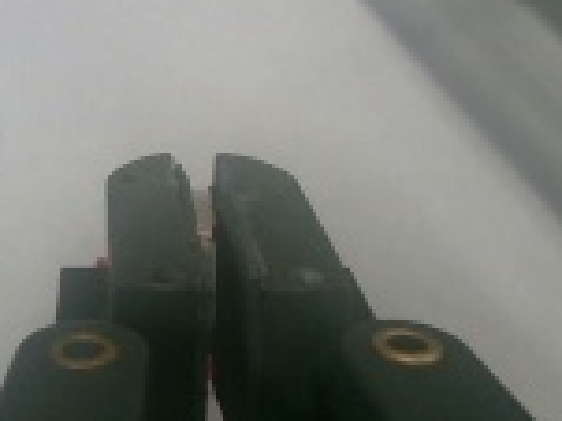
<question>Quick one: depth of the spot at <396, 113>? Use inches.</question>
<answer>5.8in.</answer>
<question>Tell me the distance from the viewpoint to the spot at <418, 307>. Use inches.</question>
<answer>5.2in.</answer>
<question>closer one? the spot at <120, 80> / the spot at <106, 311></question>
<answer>The spot at <106, 311>.</answer>
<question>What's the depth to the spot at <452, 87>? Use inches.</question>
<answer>5.9in.</answer>
